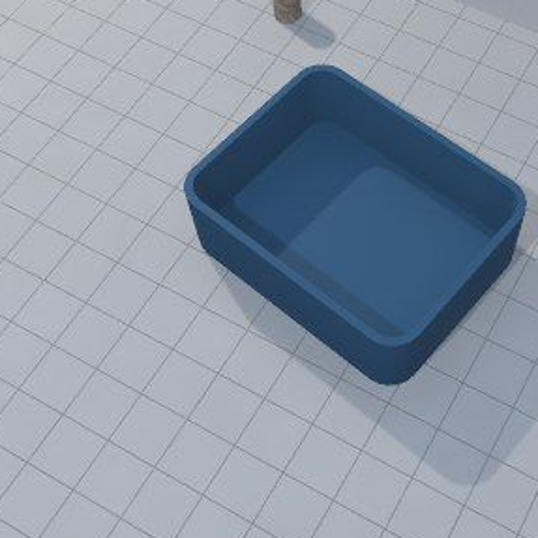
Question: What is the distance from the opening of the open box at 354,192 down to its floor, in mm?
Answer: 56

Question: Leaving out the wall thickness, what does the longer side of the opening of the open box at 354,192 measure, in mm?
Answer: 174

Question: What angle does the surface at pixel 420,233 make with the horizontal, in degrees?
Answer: 0

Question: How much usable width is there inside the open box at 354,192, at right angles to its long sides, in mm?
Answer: 133

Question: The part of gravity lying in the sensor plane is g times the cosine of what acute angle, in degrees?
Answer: 61

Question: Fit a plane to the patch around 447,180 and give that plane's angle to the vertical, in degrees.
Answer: 0

